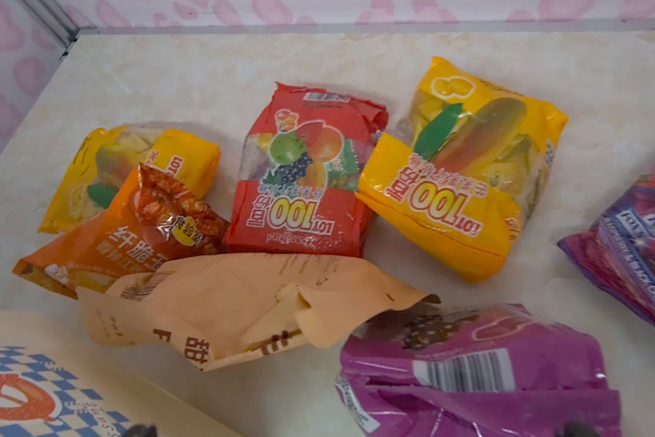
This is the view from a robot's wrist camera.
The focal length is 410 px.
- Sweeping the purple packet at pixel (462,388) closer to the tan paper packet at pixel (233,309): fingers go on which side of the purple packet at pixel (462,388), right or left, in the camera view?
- right
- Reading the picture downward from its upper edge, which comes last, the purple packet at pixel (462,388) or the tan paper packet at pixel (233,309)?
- the purple packet
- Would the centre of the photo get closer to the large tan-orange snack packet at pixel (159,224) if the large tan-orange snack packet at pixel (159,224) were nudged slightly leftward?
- no
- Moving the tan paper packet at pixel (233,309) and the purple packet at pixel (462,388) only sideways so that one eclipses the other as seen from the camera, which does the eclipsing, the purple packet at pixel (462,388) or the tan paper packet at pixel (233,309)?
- the purple packet
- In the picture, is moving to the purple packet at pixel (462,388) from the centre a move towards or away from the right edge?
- towards
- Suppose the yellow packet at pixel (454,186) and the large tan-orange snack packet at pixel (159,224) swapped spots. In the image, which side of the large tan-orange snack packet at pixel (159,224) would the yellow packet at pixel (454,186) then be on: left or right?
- left
